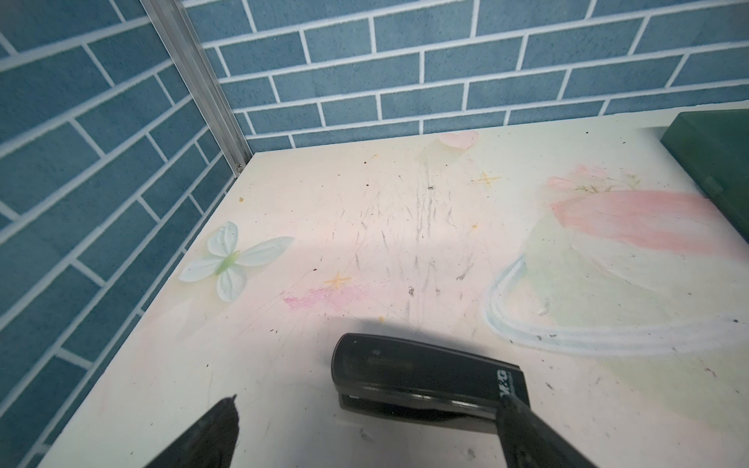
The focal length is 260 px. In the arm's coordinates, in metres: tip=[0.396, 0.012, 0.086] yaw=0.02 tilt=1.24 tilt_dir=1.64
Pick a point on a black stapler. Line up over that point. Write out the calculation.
Black stapler: at (399, 379)
Going straight down, the gripper lands at: (382, 445)
Offset right in the picture ≈ 0.012 m
Offset up in the picture ≈ 0.019 m
Picture right, in the arm's axes = (cos(yaw), sin(yaw)) = (cos(0.02), sin(0.02)) = (1.000, 0.020)
Picture up, in the arm's axes = (-sin(yaw), cos(yaw)) = (-0.020, 1.000)
Move = offset right × picture right + offset up × picture up = 0.012 × (1.000, 0.020) + 0.019 × (-0.020, 1.000) = (0.012, 0.019) m
Goal = tip + move = (0.396, 0.012) + (0.012, 0.019) = (0.408, 0.031) m
Length of the move = √(0.012² + 0.019²) = 0.022 m
Lined up before moving (within 0.02 m)? 0.022 ≥ 0.02, so no
